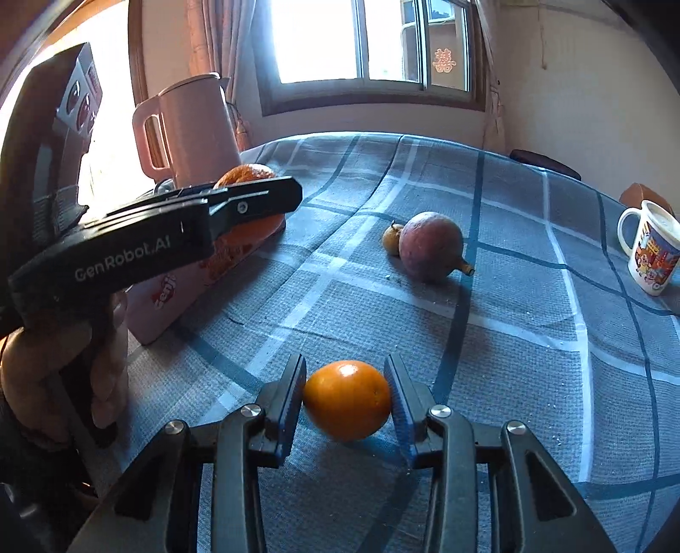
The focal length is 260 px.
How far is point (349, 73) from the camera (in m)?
1.071
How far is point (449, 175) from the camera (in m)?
0.315
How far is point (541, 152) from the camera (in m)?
1.514
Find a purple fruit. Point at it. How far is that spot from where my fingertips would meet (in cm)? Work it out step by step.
Where the fingertips would meet: at (345, 365), depth ≈ 12.9 cm
Purple fruit: at (430, 240), depth ≈ 16.4 cm
Forward = object depth - fingertip depth = 16.4 - 12.9 = 3.5 cm
Right of the fingertips ≈ 5.7 cm
Down from the fingertips ≈ -7.1 cm
Straight-line distance = sqrt(forward^2 + right^2 + down^2) = sqrt(3.5^2 + 5.7^2 + (-7.1)^2) = 9.8 cm
